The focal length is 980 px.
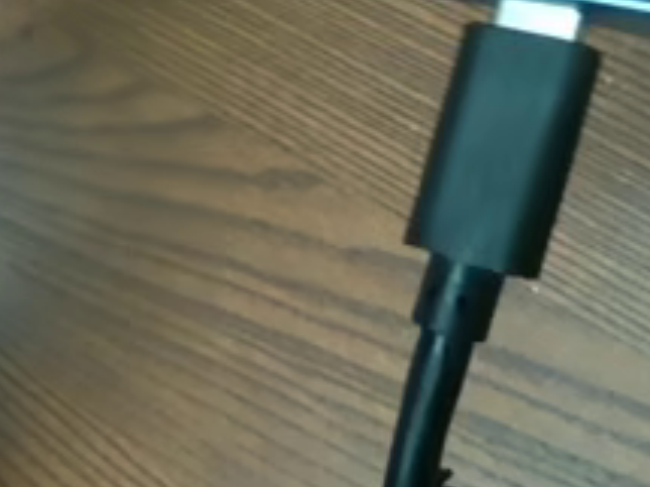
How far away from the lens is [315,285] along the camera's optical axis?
0.326 m

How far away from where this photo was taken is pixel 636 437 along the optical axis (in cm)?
27.2

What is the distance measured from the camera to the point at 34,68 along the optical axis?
1.286 ft

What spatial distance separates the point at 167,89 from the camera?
0.359 metres

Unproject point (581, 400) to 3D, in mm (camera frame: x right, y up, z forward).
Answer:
(75, -45, 280)

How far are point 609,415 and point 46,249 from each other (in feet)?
0.726

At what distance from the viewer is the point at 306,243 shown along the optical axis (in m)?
0.328

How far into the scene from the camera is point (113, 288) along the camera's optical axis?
36.9cm

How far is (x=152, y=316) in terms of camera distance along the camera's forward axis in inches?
14.16

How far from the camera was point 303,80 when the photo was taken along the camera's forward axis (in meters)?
0.330

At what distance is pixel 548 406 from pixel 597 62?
21.8 cm

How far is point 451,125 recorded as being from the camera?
0.083 meters

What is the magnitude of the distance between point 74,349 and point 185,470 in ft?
0.216

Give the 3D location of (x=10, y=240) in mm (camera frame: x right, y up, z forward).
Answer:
(-122, 2, 396)

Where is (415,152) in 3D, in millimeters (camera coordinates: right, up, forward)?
(29, 29, 309)
